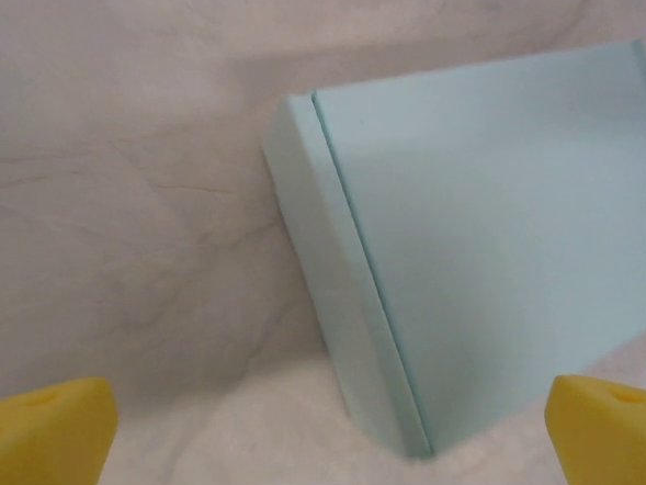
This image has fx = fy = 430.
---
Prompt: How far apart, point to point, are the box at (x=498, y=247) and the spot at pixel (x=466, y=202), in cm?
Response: 1.7 centimeters

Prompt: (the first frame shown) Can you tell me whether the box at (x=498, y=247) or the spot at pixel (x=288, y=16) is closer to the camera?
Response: the box at (x=498, y=247)

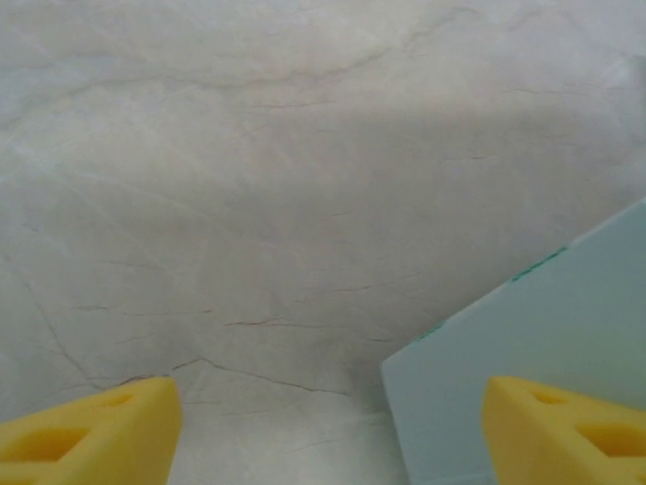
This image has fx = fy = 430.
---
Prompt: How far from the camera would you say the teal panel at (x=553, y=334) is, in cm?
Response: 8.9 centimeters

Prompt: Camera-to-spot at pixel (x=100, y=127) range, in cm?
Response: 17.0 centimeters

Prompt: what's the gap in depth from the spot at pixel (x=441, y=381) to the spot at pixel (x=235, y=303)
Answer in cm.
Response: 4.3 centimeters

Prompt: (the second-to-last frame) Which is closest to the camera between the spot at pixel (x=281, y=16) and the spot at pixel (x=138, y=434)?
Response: the spot at pixel (x=138, y=434)

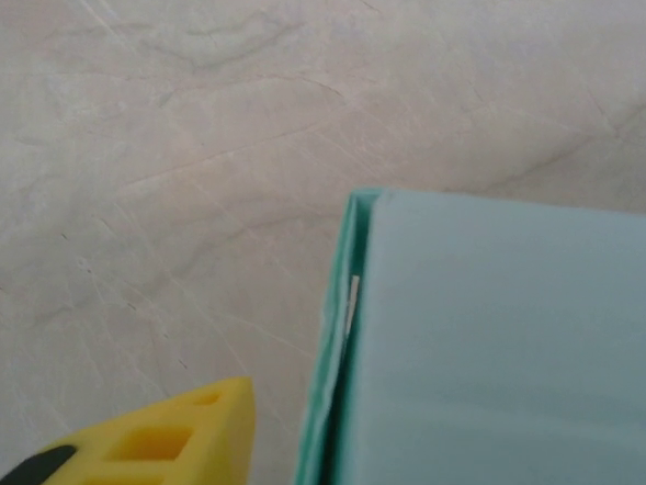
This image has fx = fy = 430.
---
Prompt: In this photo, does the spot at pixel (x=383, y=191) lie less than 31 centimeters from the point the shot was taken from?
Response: yes

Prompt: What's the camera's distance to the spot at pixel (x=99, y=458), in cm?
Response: 6.1 centimeters

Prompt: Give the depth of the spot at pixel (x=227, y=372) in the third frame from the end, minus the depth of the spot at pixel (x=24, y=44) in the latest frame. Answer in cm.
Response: -15.0 centimeters

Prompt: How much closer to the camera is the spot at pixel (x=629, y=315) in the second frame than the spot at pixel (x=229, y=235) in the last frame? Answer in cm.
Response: 11.7 centimeters

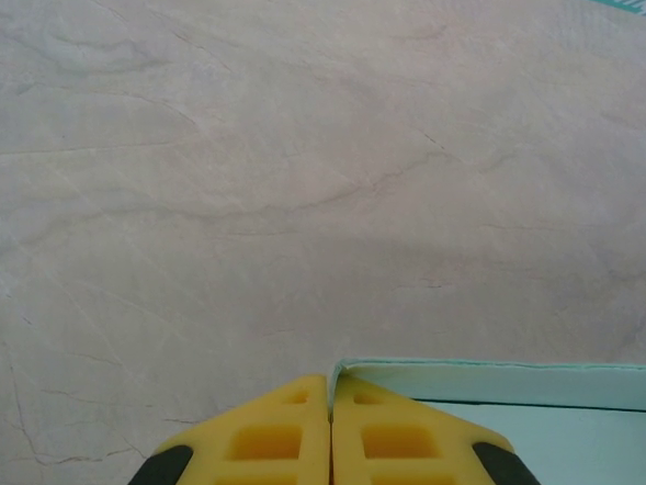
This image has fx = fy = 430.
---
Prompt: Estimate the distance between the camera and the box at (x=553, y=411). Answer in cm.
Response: 11.6 centimeters

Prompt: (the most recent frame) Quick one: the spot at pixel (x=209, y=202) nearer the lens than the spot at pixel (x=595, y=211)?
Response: yes

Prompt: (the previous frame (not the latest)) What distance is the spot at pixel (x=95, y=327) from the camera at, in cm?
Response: 19.4 centimeters

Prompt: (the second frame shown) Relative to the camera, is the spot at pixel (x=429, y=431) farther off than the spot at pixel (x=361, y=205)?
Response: no

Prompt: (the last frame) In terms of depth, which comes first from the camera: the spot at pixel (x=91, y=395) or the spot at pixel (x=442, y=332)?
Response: the spot at pixel (x=91, y=395)

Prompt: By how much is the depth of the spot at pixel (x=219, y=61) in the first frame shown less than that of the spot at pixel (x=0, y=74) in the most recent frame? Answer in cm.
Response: 10.4 centimeters

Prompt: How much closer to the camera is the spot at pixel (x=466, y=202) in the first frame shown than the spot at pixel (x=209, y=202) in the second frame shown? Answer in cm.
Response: 5.1 centimeters

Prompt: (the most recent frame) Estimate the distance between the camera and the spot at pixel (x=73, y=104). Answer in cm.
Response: 25.4 centimeters

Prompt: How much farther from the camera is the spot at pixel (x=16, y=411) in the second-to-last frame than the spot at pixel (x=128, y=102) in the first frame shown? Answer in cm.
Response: 5.2 centimeters

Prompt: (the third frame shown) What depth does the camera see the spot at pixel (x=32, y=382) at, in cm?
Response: 19.2 centimeters

